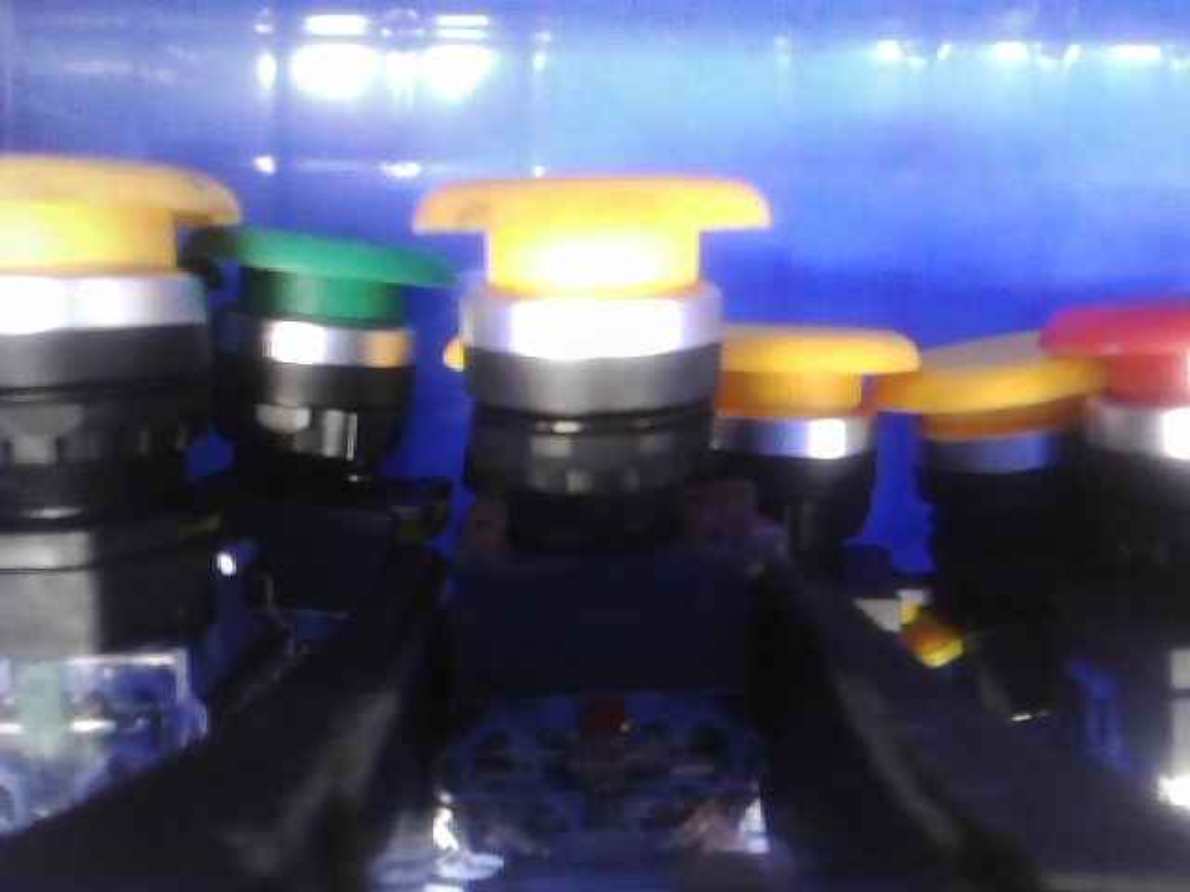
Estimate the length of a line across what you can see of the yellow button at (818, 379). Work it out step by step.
Physical span ≈ 1.3 cm
Edges: (818, 327), (818, 415)
Span in pixels = 415 − 327 = 88 px
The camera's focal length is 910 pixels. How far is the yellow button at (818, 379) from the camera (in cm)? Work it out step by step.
Distance from the camera = focal length × physical span / span in pixels = 910 × 1.3 / 88 = 13.4 cm
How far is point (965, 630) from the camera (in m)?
0.14
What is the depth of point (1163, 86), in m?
0.16
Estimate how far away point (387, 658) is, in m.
0.09
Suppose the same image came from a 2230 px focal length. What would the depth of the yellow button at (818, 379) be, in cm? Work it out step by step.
Distance from the camera = focal length × physical span / span in pixels = 2230 × 1.3 / 88 = 32.9 cm
